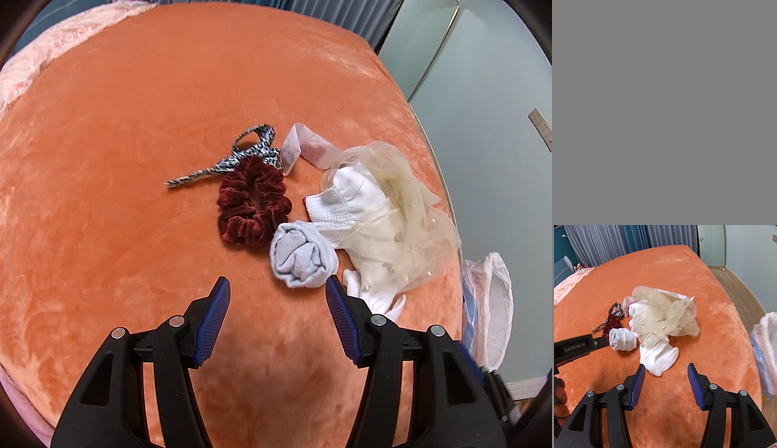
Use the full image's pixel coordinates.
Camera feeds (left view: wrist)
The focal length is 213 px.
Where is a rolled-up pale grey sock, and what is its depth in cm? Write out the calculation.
Location: (302, 257)
Endpoints: (269, 254), (336, 254)
Apparent size = 336 - 269 = 67 px
Physical size ≈ 5.2 cm
Depth = focal length · physical size / apparent size = 213 · 5.2 / 67 = 16.5 cm
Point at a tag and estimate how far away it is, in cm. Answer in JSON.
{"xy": [304, 145], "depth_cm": 23.6}
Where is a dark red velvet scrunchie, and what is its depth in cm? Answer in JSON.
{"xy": [254, 210], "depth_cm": 19.2}
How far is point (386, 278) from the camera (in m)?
0.169
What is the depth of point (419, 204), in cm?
17.4
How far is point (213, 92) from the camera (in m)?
0.274
